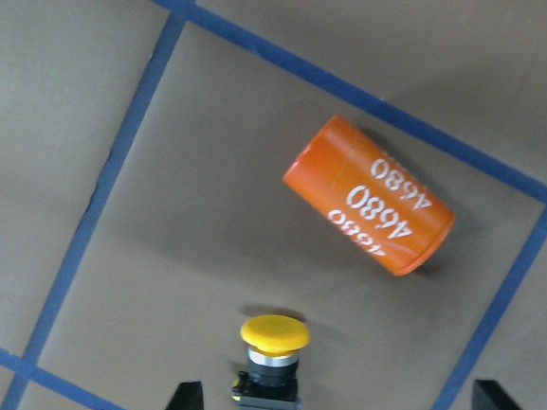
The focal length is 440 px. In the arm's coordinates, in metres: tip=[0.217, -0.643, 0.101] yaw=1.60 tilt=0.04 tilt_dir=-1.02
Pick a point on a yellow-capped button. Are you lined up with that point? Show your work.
Yellow-capped button: pixel (272, 333)
Where the gripper would land: (331, 303)
Error right in the image ≈ -0.033 m
Error up in the image ≈ -0.008 m
Image right, in the arm's axes = (cos(yaw), sin(yaw)) = (cos(1.60), sin(1.60)) = (-0.029, 1.000)
Image up, in the arm's axes = (-sin(yaw), cos(yaw)) = (-1.000, -0.029)
Move = error right × image right + error up × image up = -0.033 × (-0.029, 1.000) + (-0.008) × (-1.000, -0.029) = (0.009, -0.033) m
Goal = tip + move = (0.217, -0.643) + (0.009, -0.033) = (0.226, -0.676) m
Distance to move = √(0.009² + (-0.033)²) = 0.034 m
Lined up (within 0.02 m)? 0.034 ≥ 0.02, so no
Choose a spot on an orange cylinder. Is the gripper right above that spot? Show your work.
Orange cylinder: pixel (361, 189)
Where the gripper would land: (331, 303)
Error right in the image ≈ 0.013 m
Error up in the image ≈ 0.070 m
Image right, in the arm's axes = (cos(yaw), sin(yaw)) = (cos(1.60), sin(1.60)) = (-0.029, 1.000)
Image up, in the arm's axes = (-sin(yaw), cos(yaw)) = (-1.000, -0.029)
Move = error right × image right + error up × image up = 0.013 × (-0.029, 1.000) + 0.070 × (-1.000, -0.029) = (-0.070, 0.011) m
Goal = tip + move = (0.217, -0.643) + (-0.070, 0.011) = (0.147, -0.632) m
Distance to move = √((-0.070)² + 0.011²) = 0.071 m
Lined up (within 0.02 m)? 0.071 ≥ 0.02, so no
